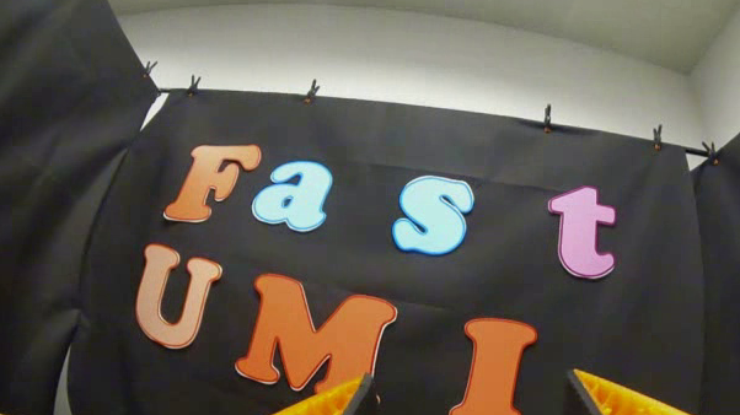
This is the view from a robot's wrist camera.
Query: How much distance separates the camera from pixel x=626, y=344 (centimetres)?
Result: Pixel x=626, y=344 sits about 68.6cm away.
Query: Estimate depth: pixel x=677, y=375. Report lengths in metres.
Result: It's roughly 0.620m from the lens.
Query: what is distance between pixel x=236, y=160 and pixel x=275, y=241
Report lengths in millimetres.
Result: 308mm or so.
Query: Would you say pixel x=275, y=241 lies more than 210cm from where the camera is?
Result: No
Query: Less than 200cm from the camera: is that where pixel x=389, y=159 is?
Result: Yes
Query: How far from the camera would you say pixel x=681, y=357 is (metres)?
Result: 0.635m from the camera.
